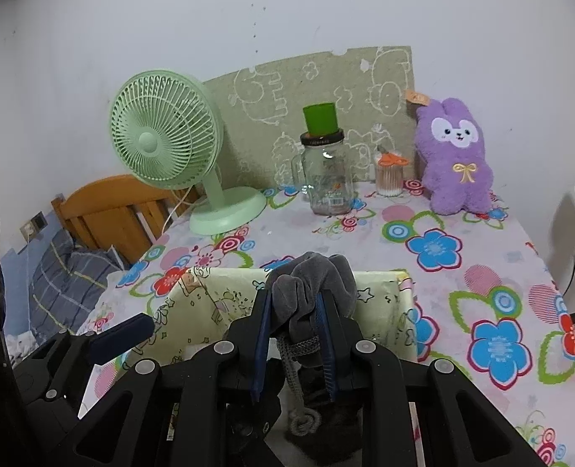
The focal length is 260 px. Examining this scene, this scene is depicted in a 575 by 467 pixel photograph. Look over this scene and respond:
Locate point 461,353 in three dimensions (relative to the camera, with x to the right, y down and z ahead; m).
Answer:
(0.169, 0.117, 0.190)

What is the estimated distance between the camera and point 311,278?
122 millimetres

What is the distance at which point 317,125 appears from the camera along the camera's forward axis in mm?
376

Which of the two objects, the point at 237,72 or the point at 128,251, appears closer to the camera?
the point at 237,72

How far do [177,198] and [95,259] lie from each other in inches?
21.15

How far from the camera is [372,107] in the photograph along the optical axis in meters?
0.449

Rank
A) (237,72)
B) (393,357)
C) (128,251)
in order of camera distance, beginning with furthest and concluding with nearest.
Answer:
(128,251), (237,72), (393,357)

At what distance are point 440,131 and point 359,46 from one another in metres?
0.223

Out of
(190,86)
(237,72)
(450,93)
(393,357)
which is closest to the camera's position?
(393,357)

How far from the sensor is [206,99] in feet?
1.070

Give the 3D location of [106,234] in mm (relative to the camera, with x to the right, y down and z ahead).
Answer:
(-767, 4, 895)

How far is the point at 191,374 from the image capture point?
64mm

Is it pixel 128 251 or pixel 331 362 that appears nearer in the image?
pixel 331 362

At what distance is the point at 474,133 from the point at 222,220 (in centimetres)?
49.9

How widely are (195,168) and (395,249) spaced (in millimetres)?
333

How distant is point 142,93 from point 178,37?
0.913 ft

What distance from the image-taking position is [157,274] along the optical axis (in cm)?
41.7

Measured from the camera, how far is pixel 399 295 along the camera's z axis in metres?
0.166

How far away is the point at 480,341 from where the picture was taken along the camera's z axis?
0.191 metres

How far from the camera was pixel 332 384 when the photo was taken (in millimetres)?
68

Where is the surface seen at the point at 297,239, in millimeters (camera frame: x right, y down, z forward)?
(16, 9, 416)

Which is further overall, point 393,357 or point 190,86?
point 190,86

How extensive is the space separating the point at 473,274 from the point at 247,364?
12.29 inches
